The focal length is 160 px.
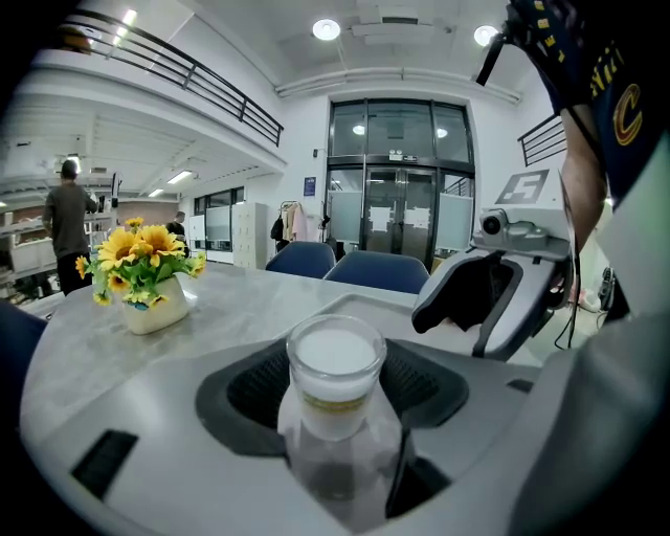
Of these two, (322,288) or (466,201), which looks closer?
(322,288)

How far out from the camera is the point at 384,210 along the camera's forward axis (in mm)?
3448

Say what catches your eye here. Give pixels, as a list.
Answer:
- cup [336,360]

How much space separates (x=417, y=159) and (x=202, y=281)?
417.0 cm

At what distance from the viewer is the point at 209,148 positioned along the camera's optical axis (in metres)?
2.007

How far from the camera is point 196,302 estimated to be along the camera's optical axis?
287mm

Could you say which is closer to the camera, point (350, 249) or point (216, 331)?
point (216, 331)

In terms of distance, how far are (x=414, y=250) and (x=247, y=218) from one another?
409.9 cm

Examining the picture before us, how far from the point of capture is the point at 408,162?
118.15 inches

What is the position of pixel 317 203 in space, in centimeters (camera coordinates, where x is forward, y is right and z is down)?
(335.0, -38.1, -135.5)

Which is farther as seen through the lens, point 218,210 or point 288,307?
point 218,210

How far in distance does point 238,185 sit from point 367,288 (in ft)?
17.844

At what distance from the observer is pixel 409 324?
24.8cm

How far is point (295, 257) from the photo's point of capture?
88.1 cm

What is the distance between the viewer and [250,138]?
2266 mm

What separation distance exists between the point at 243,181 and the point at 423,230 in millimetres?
5050

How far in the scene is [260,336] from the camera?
0.216m

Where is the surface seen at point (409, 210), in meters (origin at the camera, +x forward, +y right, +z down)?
(3.291, 1.696, -1.225)
